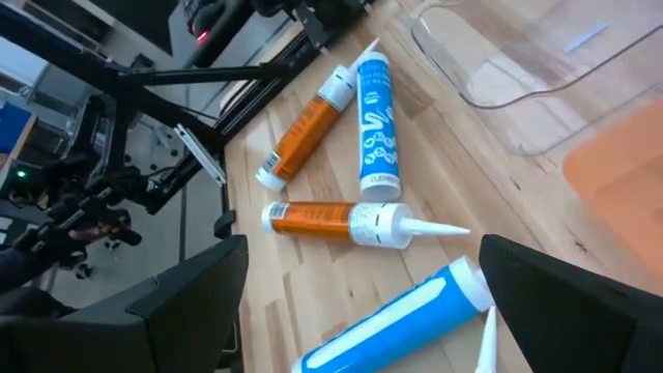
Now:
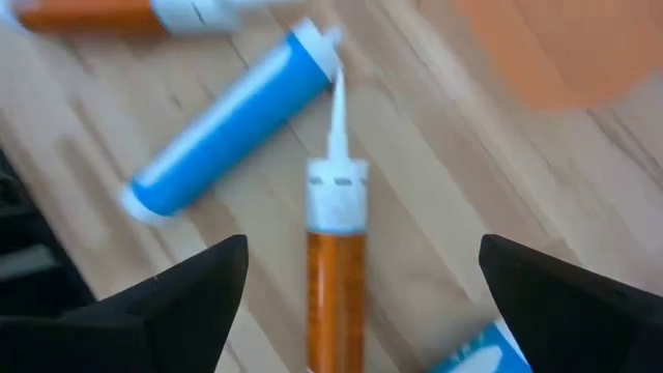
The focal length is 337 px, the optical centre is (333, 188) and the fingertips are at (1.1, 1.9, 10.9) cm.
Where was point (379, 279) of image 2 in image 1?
out of view
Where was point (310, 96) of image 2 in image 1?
[461, 323]
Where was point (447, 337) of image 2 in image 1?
out of view
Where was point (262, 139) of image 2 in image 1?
[411, 350]
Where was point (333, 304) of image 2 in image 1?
out of view
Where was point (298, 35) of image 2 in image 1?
[453, 271]
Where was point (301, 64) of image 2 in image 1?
[454, 296]
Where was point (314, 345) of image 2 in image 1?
out of view
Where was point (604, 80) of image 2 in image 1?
out of view
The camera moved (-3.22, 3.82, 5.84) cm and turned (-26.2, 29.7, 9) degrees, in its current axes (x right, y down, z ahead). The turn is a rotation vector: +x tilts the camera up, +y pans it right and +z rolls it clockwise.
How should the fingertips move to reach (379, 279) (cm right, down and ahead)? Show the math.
Same point in image 1: out of view, so can't triangulate
Estimated depth ~ 29.5 cm
Right of the camera = (x - centre x) * depth / focal length = (379 - 333) * 29.5 / 337 = 4.0 cm
Down from the camera = (y - centre y) * depth / focal length = (279 - 188) * 29.5 / 337 = 8.0 cm
Offset = (right, down, depth) - fingertips = (4.0, 8.0, 29.5) - (1.1, 1.9, 10.9) = (2.9, 6.1, 18.6) cm
If I closed now, would that point be between the fingertips? no
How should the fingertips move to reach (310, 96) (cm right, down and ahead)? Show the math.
Same point in image 1: (461, 323)
Lens distortion: small
With the camera's turn undone = (461, 323) rotated by (26.2, -29.7, -9) degrees = (281, 151)
Disparity in y = 151 - 96 = 55 px
Pixels from centre = 151 - 188 = -37 px
Depth = (focal length * move down - pixels from centre * move ahead) / disparity = (337 * 3.82 - (-37) * 5.84) / 55 = (1287.34 - (-216.08)) / 55 = 1503.42 / 55 = 27.3 cm
Right of the camera = (x - centre x) * depth / focal length = (310 - 333) * 27.3 / 337 = -1.9 cm
Down from the camera = (y - centre y) * depth / focal length = (96 - 188) * 27.3 / 337 = -7.5 cm
Offset = (right, down, depth) - fingertips = (-1.9, -7.5, 27.3) - (1.1, 1.9, 10.9) = (-3.0, -9.4, 16.4) cm
If I closed now, would that point be between the fingertips? no
